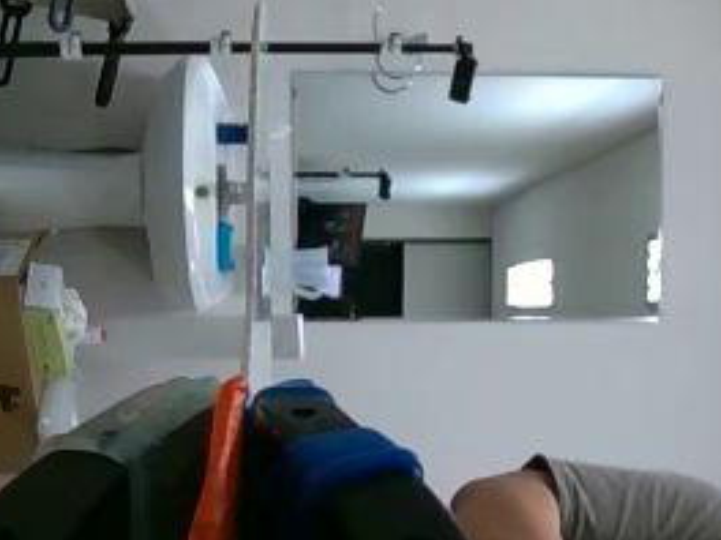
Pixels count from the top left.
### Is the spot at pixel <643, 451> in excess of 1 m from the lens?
Yep.

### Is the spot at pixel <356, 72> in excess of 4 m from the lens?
Nope.

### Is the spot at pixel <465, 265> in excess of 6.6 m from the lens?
Nope.

